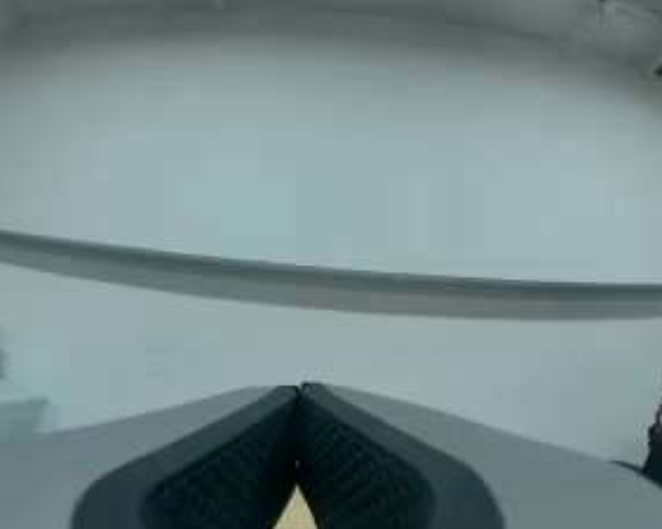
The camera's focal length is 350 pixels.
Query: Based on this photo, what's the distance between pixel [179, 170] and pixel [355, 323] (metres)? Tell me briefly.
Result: That's roughly 1.07 m.
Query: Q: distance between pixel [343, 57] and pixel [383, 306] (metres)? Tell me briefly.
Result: That's roughly 1.34 m.
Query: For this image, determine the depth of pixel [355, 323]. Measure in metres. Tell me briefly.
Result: Around 1.56 m.
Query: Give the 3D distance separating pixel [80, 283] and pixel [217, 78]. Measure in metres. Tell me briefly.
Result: I get 1.29 m.
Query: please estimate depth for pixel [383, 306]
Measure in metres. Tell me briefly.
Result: The camera is 1.59 m from pixel [383, 306].
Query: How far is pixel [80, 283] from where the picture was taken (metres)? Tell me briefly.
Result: Depth: 1.52 m.
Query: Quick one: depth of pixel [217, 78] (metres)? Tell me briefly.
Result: I'd say 1.67 m.
